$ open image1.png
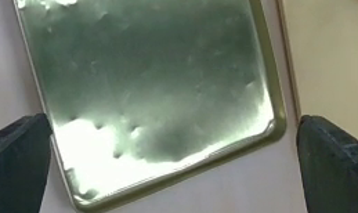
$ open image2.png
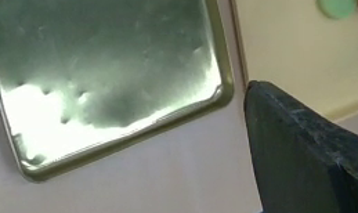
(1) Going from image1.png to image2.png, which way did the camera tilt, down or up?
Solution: Down.
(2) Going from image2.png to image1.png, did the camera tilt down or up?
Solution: Up.
